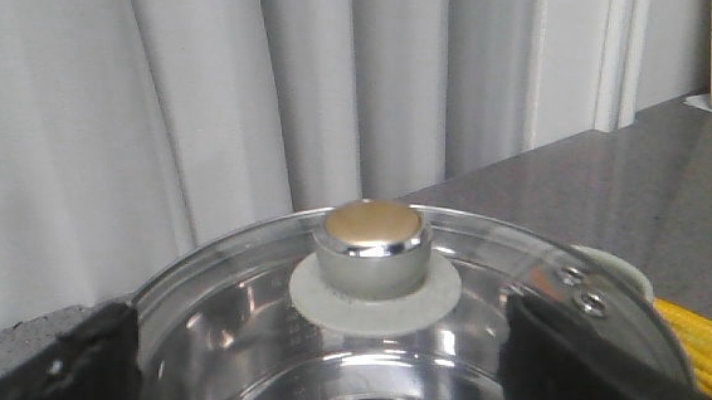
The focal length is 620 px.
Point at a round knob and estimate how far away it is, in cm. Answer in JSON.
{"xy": [372, 244], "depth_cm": 22.0}
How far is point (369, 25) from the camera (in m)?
0.666
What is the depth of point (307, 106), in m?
0.656
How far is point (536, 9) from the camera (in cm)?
71.5
